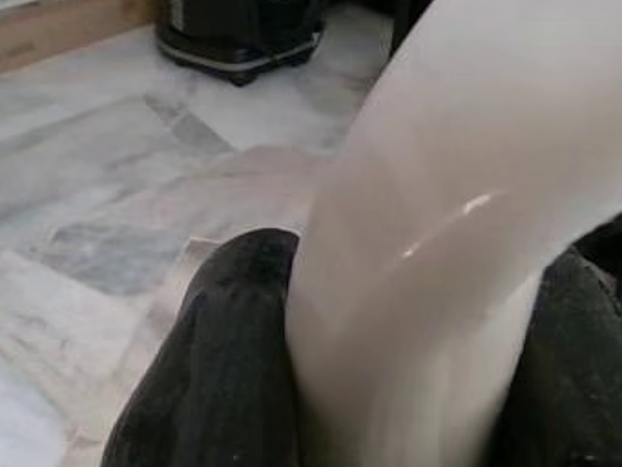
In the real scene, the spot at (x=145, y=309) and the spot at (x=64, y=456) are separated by 27.1 cm, point to point.
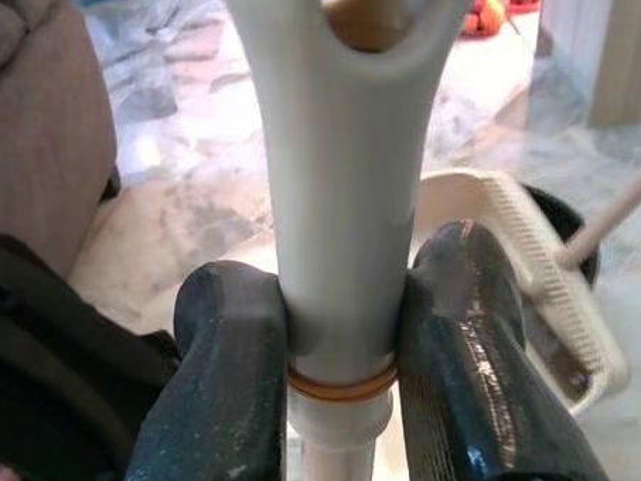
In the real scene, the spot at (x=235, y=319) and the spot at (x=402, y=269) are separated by 2.7 cm, point to point.
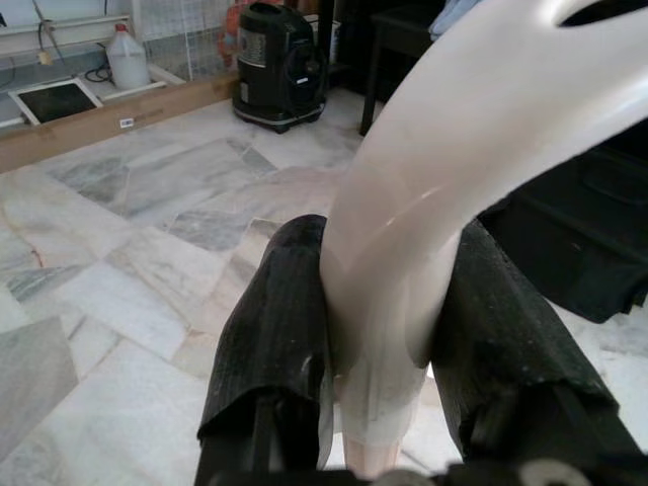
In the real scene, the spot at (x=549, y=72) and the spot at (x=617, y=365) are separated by 115.3 cm, point to point.
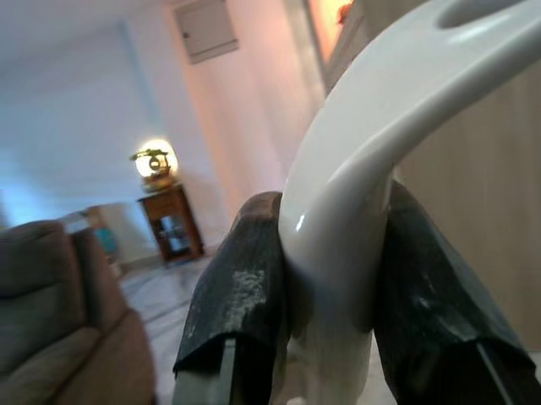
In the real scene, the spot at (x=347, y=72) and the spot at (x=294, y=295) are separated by 4.4 cm, point to point.
